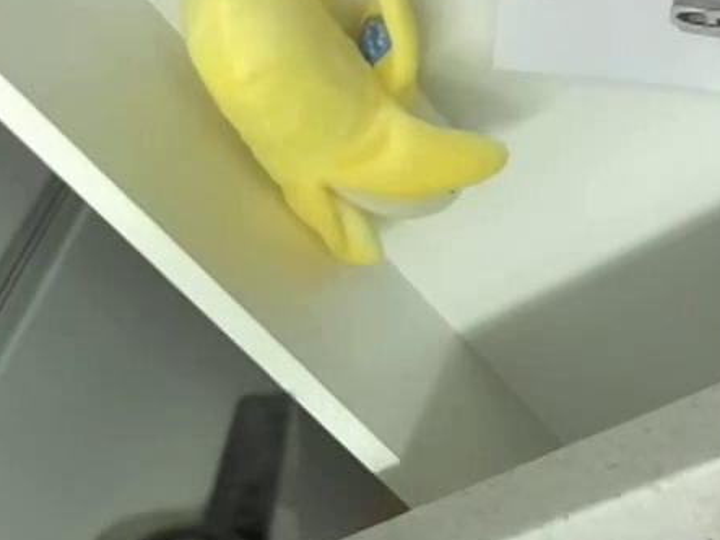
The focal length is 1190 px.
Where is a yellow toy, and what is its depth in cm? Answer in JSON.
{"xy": [312, 88], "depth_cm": 41.7}
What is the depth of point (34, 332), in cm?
51.9
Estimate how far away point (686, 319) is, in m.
0.47
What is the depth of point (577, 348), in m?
0.50
